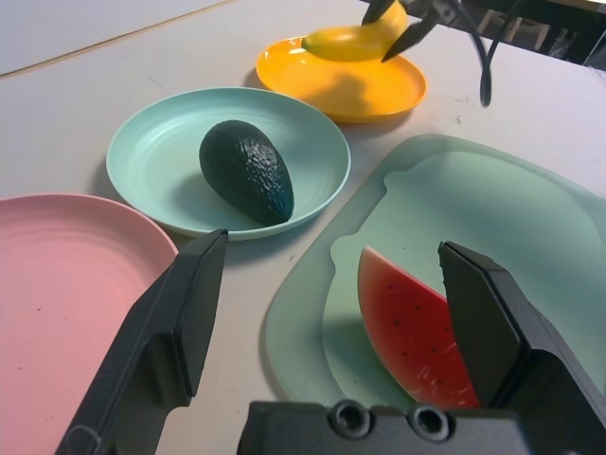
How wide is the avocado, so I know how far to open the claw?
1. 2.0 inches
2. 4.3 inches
1.
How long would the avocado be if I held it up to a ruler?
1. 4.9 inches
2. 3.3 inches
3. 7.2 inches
2.
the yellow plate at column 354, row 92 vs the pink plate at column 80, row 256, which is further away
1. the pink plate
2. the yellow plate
2.
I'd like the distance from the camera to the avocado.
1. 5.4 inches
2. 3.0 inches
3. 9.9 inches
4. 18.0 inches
3.
